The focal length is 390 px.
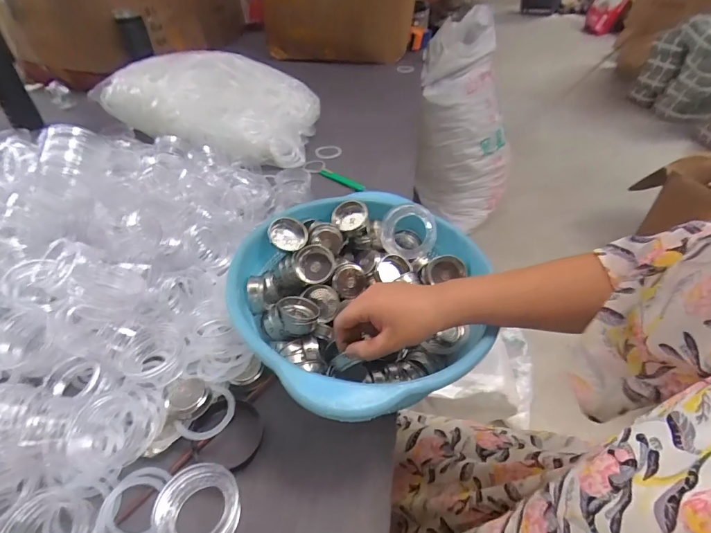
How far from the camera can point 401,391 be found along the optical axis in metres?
0.321

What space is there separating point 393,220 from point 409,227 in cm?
3.0

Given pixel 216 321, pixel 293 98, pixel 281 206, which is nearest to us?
pixel 216 321

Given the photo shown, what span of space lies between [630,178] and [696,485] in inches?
99.90

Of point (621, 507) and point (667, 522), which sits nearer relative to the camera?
point (667, 522)

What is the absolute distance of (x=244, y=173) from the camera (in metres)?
0.650

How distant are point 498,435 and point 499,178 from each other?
140.6 cm

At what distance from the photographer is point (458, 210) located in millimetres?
1742

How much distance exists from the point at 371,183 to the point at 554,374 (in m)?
1.066

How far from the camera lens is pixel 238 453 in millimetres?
389

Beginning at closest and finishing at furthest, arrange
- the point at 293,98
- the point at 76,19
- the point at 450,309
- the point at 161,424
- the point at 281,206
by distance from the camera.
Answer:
the point at 450,309, the point at 161,424, the point at 281,206, the point at 293,98, the point at 76,19

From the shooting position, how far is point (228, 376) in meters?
0.436

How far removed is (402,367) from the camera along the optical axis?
1.375ft

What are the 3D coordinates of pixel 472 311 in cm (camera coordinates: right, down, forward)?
(10.6, 4.1, 35.3)

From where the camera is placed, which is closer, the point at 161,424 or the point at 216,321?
the point at 161,424

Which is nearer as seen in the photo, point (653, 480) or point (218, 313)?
point (653, 480)

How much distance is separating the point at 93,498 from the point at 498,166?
1.697 m

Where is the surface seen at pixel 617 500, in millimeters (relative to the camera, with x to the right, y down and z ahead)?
(151, 136, 225)

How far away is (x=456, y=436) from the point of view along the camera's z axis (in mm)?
522

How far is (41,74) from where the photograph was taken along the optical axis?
1.196 metres

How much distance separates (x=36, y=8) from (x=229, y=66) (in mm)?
669

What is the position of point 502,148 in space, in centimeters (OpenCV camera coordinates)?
(62.5, -50.4, 166.1)

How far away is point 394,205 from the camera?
50.8 centimetres
